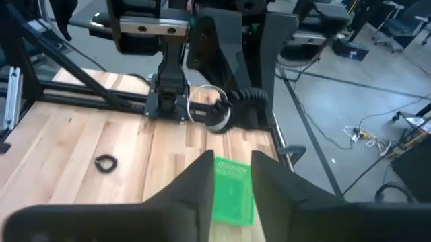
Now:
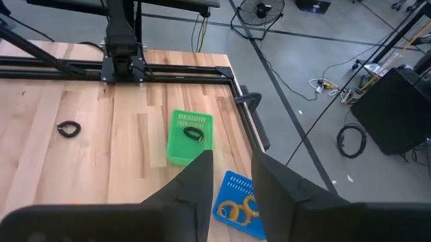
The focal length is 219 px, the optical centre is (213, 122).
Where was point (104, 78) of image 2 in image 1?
[147, 113]
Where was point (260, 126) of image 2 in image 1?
hidden
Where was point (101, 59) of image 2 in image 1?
[146, 93]
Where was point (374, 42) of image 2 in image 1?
[418, 94]
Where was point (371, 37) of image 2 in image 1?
[414, 89]
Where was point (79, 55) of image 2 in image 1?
[127, 87]
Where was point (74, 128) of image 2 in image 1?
[111, 163]
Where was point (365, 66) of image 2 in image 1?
[407, 119]
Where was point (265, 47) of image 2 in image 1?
[299, 89]
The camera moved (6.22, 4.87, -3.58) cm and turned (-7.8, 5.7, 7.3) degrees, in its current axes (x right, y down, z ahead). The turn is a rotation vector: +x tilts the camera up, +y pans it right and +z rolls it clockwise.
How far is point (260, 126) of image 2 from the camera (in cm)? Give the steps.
Match in image 1: hidden, so can't triangulate
Estimated depth: about 117.1 cm
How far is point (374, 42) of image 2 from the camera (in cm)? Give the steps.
Match in image 1: (418, 94)
Lens distortion: small
Without the rotation = (418, 94) rotated by (7.8, -5.7, -7.3) degrees = (380, 43)
Shift in x = 380 - 374 = 6 px, too small to triangulate
Estimated depth: about 371.4 cm
